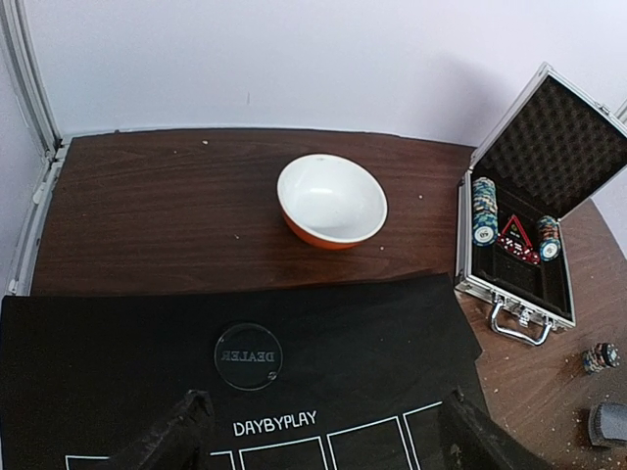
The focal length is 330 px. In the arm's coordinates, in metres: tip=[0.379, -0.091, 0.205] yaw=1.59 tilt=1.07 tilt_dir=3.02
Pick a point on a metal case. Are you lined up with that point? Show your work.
Metal case: pixel (521, 304)
Going straight down, the gripper lands at: (271, 434)
Offset right in the picture: about 0.293 m
Offset up in the picture: about 0.139 m
Picture right, in the arm's axes = (cos(yaw), sin(yaw)) = (cos(1.59), sin(1.59)) = (-0.019, 1.000)
Picture up, in the arm's axes = (-sin(yaw), cos(yaw)) = (-1.000, -0.019)
Move = offset right * picture right + offset up * picture up = 0.293 * (-0.019, 1.000) + 0.139 * (-1.000, -0.019) = (-0.145, 0.290) m
Target = tip + move = (0.379, -0.091) + (-0.145, 0.290) = (0.234, 0.199) m
Length of the move = sqrt((-0.145)^2 + 0.290^2) = 0.324 m
Lined up (within 0.02 m)? 0.324 >= 0.02, so no
